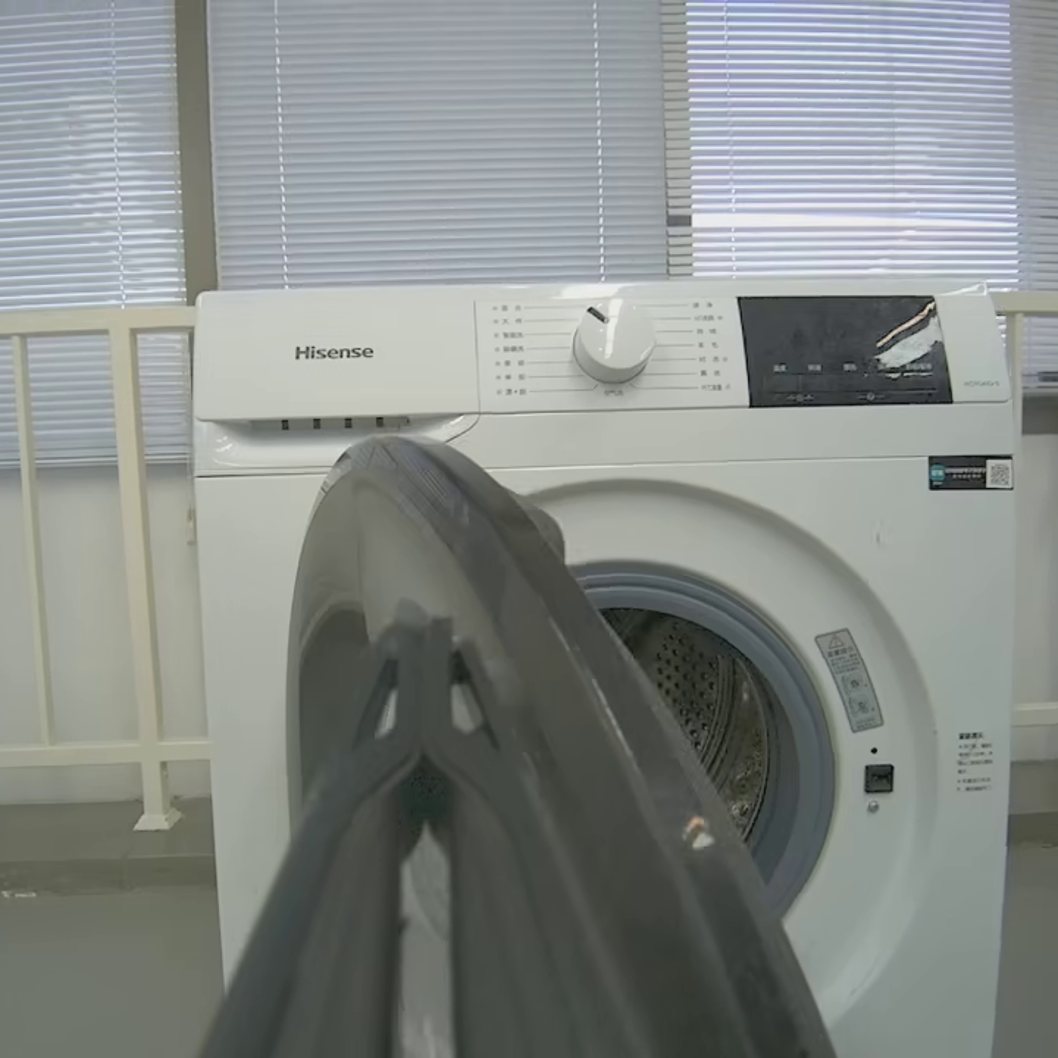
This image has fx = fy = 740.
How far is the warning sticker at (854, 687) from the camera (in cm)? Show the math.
Real span: about 7.7 cm
Edges: (832, 631), (870, 727)
Span in pixels = sqrt((870 - 832)^2 + (727 - 631)^2) = 103 px
Distance from the camera = focal length * real span / span in pixels = 740 * 7.7 / 103 = 55.3 cm
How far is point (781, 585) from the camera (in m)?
0.522
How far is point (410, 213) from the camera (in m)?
1.305
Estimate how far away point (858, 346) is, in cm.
50.8
